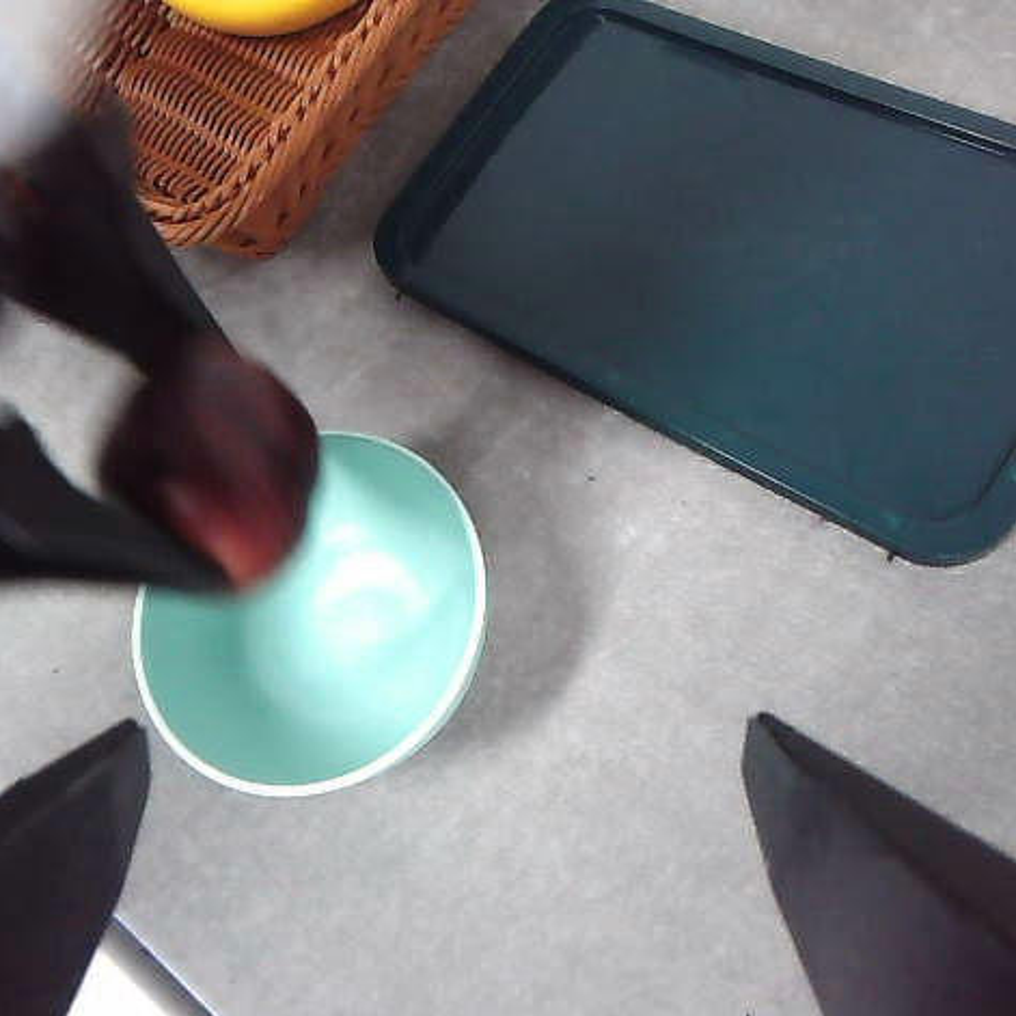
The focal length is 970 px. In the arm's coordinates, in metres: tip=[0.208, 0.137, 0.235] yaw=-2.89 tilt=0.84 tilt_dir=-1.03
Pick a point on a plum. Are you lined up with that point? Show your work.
Plum: pixel (218, 458)
Going straight down, the gripper lands at: (643, 878)
Gap right in the picture ~ -0.072 m
Gap up in the picture ~ 0.078 m
Picture right, in the arm's axes = (cos(yaw), sin(yaw)) = (cos(-2.89), sin(-2.89)) = (-0.969, -0.249)
Picture up, in the arm's axes = (-sin(yaw), cos(yaw)) = (0.249, -0.969)
Move = gap right * picture right + gap up * picture up = -0.072 * (-0.969, -0.249) + 0.078 * (0.249, -0.969) = (0.089, -0.058) m
Target = tip + move = (0.208, 0.137) + (0.089, -0.058) = (0.297, 0.079) m
Length of the move = sqrt(0.089**2 + (-0.058)**2) = 0.106 m
Lined up (within 0.02 m)? 0.106 >= 0.02, so no
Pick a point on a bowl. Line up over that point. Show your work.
Bowl: pixel (316, 626)
Going straight down, the gripper lands at: (643, 878)
Gap right in the picture ~ -0.115 m
Gap up in the picture ~ 0.090 m
Picture right, in the arm's axes = (cos(yaw), sin(yaw)) = (cos(-2.89), sin(-2.89)) = (-0.969, -0.249)
Picture up, in the arm's axes = (-sin(yaw), cos(yaw)) = (0.249, -0.969)
Move = gap right * picture right + gap up * picture up = -0.115 * (-0.969, -0.249) + 0.090 * (0.249, -0.969) = (0.134, -0.059) m
Target = tip + move = (0.208, 0.137) + (0.134, -0.059) = (0.342, 0.078) m
Length of the move = sqrt(0.134**2 + (-0.059)**2) = 0.146 m
Lined up already (within 0.02 m)? 0.146 >= 0.02, so no
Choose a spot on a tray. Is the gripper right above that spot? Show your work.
Tray: pixel (777, 259)
Going straight down, the gripper lands at: (643, 878)
Gap right in the picture ~ 0.067 m
Gap up in the picture ~ 0.216 m
Picture right, in the arm's axes = (cos(yaw), sin(yaw)) = (cos(-2.89), sin(-2.89)) = (-0.969, -0.249)
Picture up, in the arm's axes = (-sin(yaw), cos(yaw)) = (0.249, -0.969)
Move = gap right * picture right + gap up * picture up = 0.067 * (-0.969, -0.249) + 0.216 * (0.249, -0.969) = (-0.011, -0.226) m
Target = tip + move = (0.208, 0.137) + (-0.011, -0.226) = (0.197, -0.089) m
Length of the move = sqrt((-0.011)**2 + (-0.226)**2) = 0.226 m
Lined up (within 0.02 m)? 0.226 >= 0.02, so no
